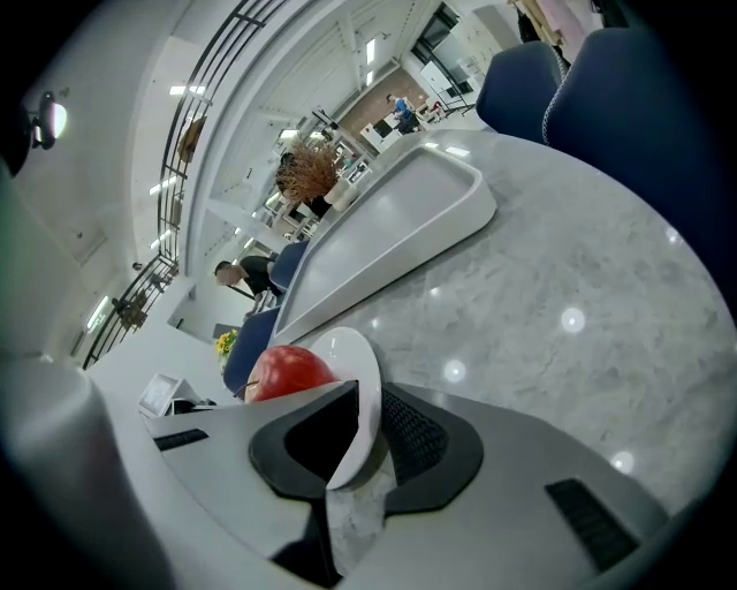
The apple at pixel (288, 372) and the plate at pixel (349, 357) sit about 0.050 m from each other.
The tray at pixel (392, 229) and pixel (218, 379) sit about 2.847 m from each other.
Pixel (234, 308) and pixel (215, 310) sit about 0.540 m from each other.
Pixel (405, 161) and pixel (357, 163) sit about 2.403 m from each other.
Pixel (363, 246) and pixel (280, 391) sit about 0.207 m from each other.
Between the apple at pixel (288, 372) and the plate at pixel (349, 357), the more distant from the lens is the plate.
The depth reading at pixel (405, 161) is 0.272 m.
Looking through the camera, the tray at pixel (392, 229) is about 0.207 m away.
